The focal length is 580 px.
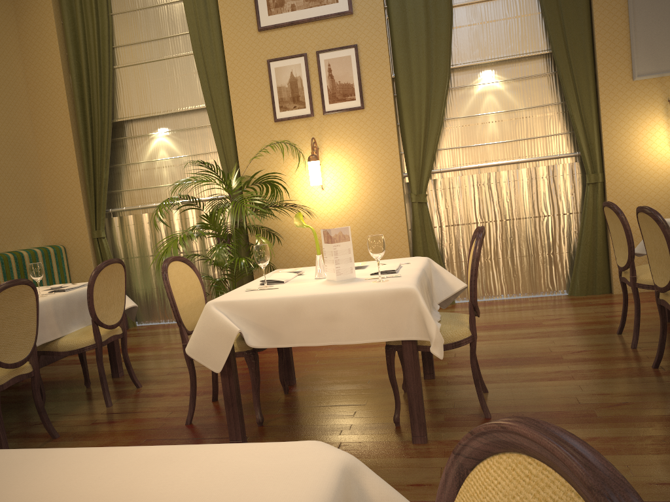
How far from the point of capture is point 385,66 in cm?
558

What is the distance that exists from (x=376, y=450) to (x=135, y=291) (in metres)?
4.65

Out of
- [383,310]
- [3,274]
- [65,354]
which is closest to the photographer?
[383,310]

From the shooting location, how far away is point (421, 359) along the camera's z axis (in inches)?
159

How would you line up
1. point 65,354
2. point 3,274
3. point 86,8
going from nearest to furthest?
point 65,354 < point 3,274 < point 86,8

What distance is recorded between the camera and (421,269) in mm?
3140

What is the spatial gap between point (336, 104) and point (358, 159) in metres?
0.58

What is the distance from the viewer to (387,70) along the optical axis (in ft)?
18.3

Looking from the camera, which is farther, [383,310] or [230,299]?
[230,299]

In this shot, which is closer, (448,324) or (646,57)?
(448,324)

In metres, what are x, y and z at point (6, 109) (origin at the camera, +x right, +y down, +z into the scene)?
(-3.44, -1.48, 6.08)

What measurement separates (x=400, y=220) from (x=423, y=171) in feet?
1.72

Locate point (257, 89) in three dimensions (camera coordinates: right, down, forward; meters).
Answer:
(-0.78, -1.63, 5.86)

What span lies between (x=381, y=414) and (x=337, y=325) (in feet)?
2.44

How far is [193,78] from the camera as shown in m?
6.12

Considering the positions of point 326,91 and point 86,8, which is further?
point 86,8

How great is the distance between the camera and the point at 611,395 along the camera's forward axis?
9.90ft

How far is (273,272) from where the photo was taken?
354cm

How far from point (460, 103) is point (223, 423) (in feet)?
12.8

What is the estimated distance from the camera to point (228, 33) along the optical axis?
5.86 meters

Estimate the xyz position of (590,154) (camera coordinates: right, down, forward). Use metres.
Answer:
(2.35, -0.89, 5.33)

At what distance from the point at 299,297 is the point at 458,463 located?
2.06m

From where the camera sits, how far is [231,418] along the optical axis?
114 inches
